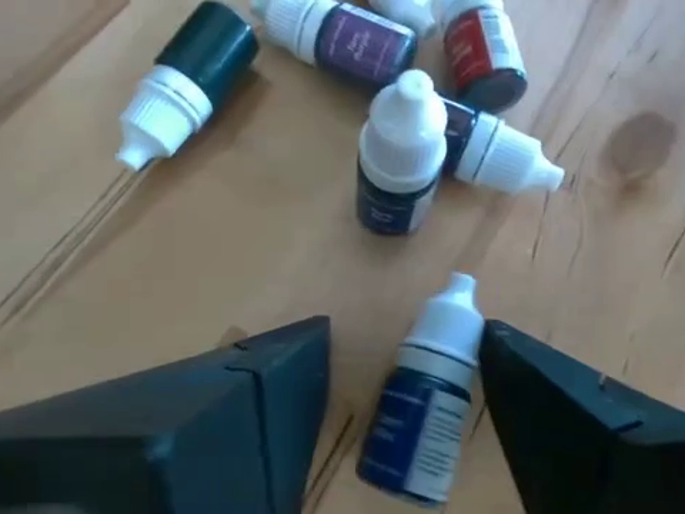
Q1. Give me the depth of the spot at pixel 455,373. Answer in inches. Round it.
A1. 4 inches

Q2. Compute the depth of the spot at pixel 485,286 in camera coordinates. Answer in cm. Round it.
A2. 11 centimetres

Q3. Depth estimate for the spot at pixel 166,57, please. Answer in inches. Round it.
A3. 4 inches

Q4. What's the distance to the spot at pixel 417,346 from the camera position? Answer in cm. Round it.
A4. 9 centimetres

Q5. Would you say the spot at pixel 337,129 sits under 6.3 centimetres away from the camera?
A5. no

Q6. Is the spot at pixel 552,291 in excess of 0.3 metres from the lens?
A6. no

